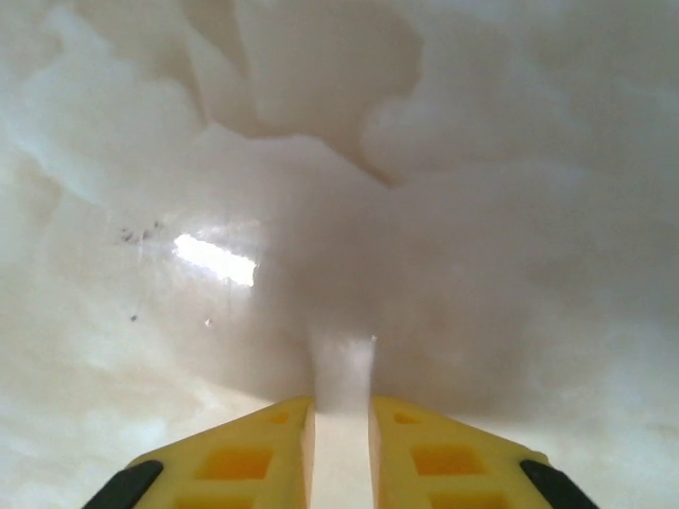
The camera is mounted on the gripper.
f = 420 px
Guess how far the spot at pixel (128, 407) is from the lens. 10.4cm
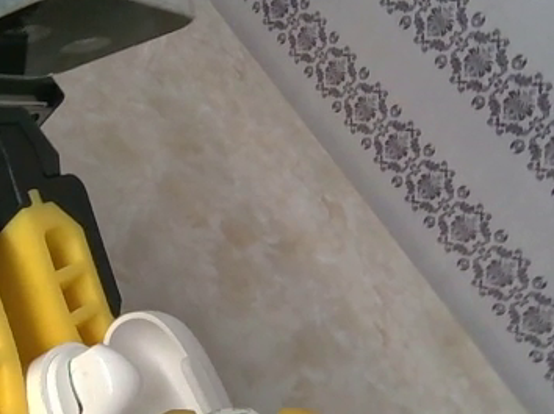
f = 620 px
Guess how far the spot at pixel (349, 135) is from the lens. 76.5cm
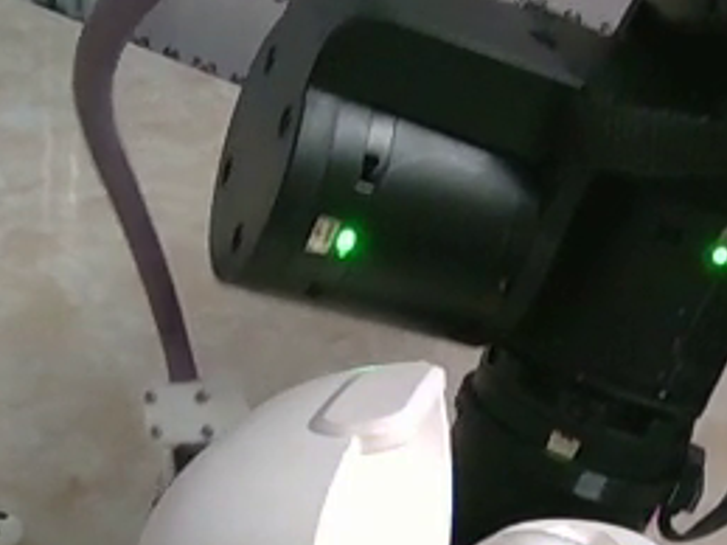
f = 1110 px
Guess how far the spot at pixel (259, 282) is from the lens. 22.2cm
